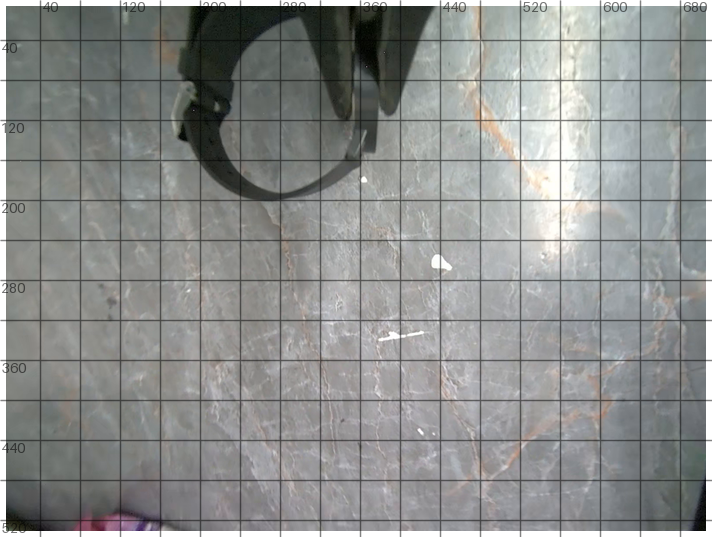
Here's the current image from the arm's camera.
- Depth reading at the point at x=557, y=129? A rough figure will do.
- 126 millimeters
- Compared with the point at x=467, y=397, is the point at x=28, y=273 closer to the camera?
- no
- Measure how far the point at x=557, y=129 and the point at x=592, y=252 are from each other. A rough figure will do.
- 56 millimeters
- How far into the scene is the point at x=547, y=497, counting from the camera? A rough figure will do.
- 168 millimeters
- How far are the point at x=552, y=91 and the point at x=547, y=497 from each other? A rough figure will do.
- 204 millimeters
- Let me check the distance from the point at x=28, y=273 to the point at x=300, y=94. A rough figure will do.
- 222 millimeters
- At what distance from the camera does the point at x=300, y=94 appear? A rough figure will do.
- 146 millimeters
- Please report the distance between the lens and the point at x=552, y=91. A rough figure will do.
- 124 millimeters
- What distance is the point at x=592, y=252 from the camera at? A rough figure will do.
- 134 millimeters
